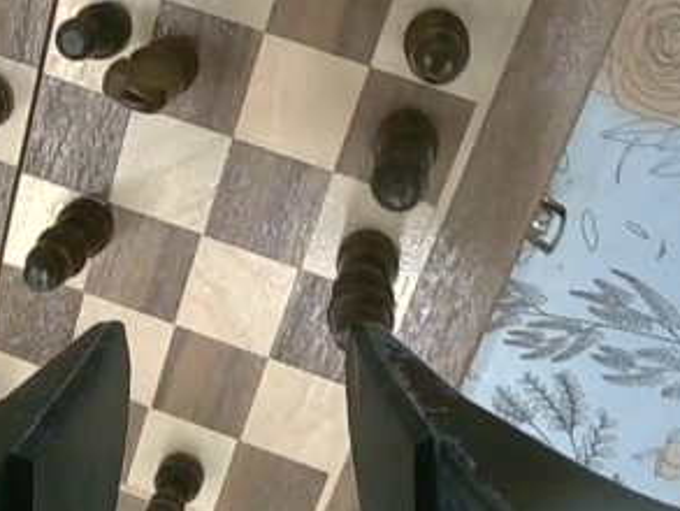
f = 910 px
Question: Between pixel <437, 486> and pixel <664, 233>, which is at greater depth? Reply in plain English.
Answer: Comparing pixel <664, 233> and pixel <437, 486>, the more distant object is pixel <664, 233>.

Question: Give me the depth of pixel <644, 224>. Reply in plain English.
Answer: The range from the camera to pixel <644, 224> is 27.6 cm.

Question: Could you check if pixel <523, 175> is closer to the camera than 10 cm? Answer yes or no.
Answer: No

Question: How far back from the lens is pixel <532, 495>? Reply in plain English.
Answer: In this image, the depth of pixel <532, 495> is roughly 8.1 cm.

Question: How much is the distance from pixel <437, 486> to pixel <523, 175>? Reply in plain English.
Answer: Pixel <523, 175> lies at a distance from pixel <437, 486> of about 17.3 cm.

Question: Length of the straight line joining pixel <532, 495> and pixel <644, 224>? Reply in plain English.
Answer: The 3D distance between pixel <532, 495> and pixel <644, 224> comes to 21.0 cm.

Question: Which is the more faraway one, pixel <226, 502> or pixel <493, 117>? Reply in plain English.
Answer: Checking pixel <226, 502> against pixel <493, 117>, the farther from the camera turns out to be pixel <226, 502>.

